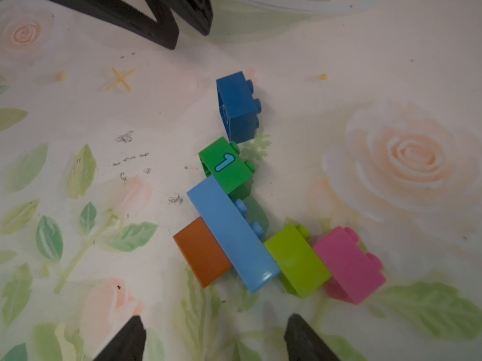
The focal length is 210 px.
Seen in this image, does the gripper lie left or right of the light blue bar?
left
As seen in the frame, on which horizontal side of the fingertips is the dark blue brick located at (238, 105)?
right
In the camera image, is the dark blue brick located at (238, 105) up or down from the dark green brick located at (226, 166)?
up
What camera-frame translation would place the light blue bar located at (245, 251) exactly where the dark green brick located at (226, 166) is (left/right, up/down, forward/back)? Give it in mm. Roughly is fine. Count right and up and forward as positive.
-9, 45, 16
